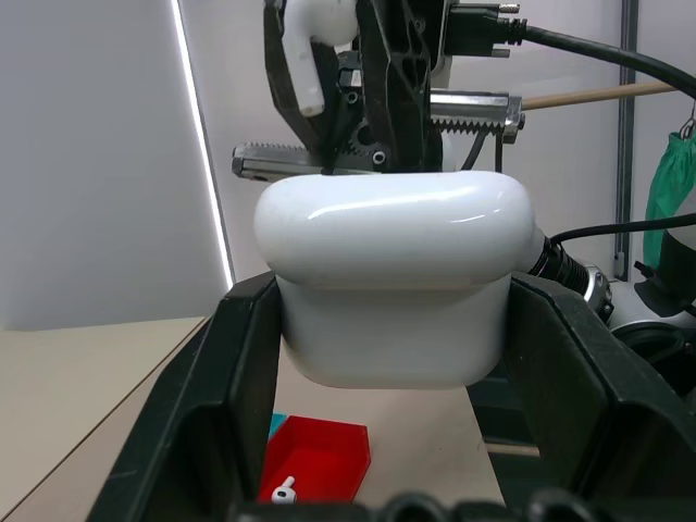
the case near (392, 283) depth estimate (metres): 0.079
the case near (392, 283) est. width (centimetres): 4.8
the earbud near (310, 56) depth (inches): 4.6
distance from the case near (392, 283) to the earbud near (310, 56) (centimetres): 7.5
